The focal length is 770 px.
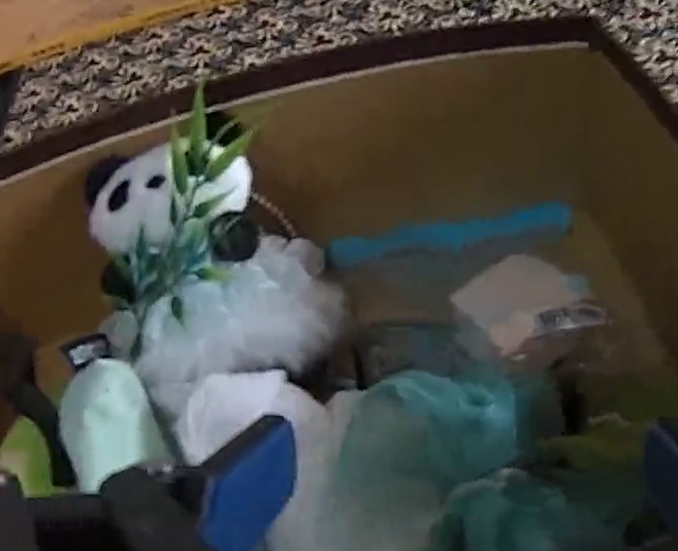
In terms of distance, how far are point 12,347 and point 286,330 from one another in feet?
0.343

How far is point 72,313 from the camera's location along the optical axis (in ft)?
1.130

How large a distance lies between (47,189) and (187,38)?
0.261m

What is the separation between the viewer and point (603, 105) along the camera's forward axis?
296 mm

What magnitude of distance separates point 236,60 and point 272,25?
0.142 ft

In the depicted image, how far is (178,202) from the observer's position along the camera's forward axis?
287 millimetres

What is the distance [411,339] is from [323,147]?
8.9 cm

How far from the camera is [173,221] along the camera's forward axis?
0.286 m

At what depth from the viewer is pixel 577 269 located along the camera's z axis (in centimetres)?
33.7

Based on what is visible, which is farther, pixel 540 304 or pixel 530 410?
pixel 540 304

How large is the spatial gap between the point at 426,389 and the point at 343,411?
0.047m

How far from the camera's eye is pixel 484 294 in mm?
300

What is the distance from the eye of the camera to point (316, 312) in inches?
11.47

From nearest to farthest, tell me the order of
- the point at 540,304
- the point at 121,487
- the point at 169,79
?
the point at 121,487 → the point at 540,304 → the point at 169,79

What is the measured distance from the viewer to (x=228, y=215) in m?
0.285

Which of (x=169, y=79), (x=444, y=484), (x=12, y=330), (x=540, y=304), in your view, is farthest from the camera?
(x=169, y=79)

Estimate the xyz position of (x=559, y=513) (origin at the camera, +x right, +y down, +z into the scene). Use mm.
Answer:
(60, 67, 200)

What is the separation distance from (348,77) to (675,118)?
12.9 centimetres

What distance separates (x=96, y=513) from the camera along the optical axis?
0.316 ft

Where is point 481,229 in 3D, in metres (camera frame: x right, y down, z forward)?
(0.066, -0.022, 0.352)

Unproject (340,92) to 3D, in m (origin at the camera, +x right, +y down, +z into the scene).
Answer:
(-0.001, -0.073, 0.303)

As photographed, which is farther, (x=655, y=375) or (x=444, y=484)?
(x=655, y=375)

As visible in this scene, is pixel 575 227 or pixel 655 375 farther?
pixel 575 227
